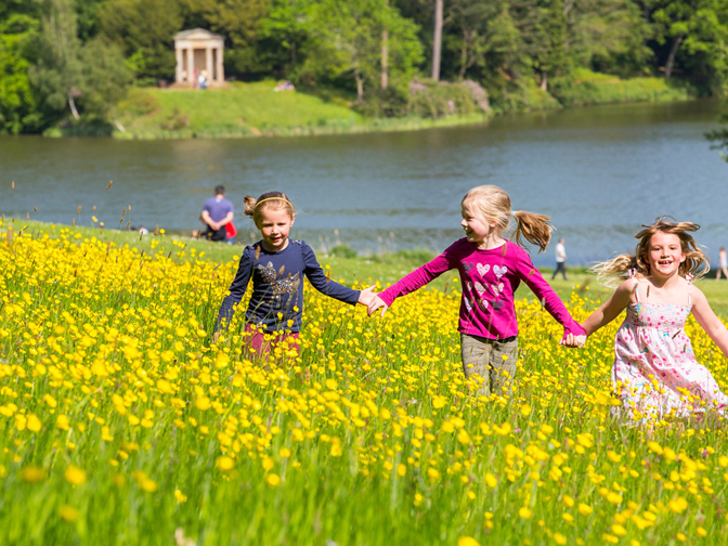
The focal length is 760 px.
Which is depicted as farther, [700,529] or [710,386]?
[710,386]

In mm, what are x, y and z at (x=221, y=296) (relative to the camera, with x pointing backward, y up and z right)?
(-6555, -200, -1223)

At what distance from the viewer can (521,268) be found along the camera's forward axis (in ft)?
17.4

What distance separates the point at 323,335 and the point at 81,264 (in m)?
2.71

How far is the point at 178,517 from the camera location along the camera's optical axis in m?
2.48

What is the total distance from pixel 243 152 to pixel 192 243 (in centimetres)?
3401

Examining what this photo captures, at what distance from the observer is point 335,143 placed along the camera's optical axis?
2124 inches

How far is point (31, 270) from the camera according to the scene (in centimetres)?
691

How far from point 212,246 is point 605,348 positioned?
11.0 meters

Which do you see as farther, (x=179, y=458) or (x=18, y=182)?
(x=18, y=182)

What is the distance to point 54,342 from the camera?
11.8ft

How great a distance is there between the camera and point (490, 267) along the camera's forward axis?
5336mm

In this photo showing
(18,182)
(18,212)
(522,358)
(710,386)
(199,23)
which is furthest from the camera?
(199,23)

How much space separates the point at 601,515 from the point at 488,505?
0.47 m

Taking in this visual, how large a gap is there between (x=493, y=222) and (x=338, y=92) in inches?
2624

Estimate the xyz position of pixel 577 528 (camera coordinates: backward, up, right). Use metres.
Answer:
(-2.93, -0.98, 0.82)

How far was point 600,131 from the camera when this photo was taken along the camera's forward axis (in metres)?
59.1

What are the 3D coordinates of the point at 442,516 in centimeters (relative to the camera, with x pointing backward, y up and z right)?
(-278, -89, 29)

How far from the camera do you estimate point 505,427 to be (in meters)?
3.06

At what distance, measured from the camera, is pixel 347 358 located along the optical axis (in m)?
5.41

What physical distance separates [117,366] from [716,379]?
5259mm

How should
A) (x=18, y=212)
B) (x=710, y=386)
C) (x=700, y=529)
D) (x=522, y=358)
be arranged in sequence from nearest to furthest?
(x=700, y=529) → (x=710, y=386) → (x=522, y=358) → (x=18, y=212)

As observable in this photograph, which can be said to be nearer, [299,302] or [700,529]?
[700,529]
